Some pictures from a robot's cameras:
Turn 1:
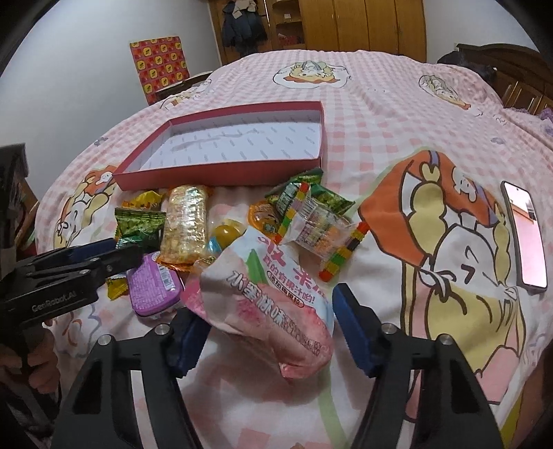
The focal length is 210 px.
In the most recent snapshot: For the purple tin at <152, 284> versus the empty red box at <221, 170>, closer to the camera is the purple tin.
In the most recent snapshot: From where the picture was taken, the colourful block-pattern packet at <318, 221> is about 139 millimeters away.
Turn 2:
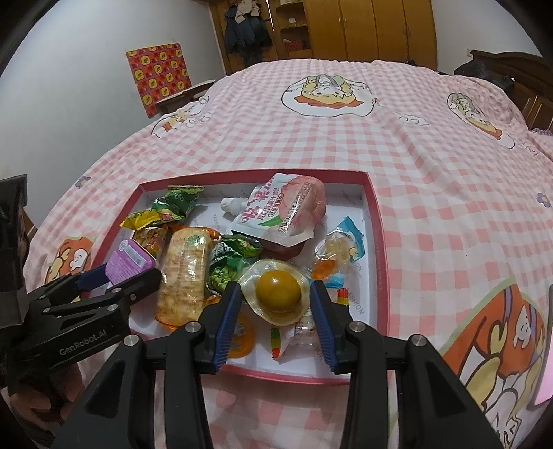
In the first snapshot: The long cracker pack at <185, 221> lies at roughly 175 millimeters from the camera.
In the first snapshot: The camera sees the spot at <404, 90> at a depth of 467 millimeters.
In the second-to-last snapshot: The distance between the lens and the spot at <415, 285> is 121 millimeters.
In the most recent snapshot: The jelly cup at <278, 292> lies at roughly 112 millimeters from the camera.
